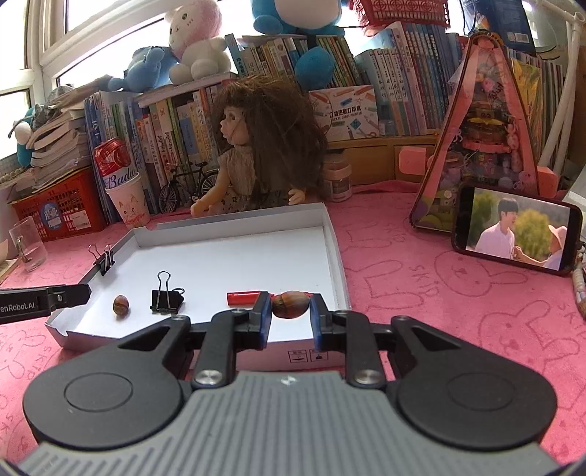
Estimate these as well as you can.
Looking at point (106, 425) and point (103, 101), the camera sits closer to point (106, 425).
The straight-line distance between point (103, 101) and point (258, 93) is 14.5 inches.
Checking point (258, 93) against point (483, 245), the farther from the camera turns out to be point (258, 93).
